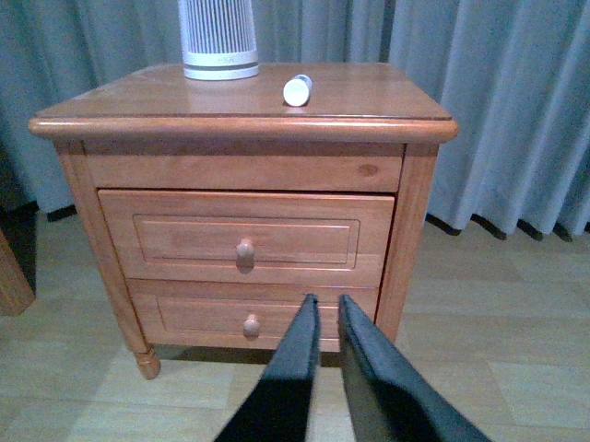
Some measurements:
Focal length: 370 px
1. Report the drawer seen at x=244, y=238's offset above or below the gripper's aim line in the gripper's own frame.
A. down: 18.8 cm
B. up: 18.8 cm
A
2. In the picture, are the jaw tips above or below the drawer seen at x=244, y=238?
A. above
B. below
B
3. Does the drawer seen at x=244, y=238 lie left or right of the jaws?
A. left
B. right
A
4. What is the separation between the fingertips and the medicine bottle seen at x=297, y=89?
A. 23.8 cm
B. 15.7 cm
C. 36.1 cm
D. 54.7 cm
C
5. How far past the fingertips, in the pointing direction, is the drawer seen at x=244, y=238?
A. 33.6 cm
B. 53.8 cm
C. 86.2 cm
A
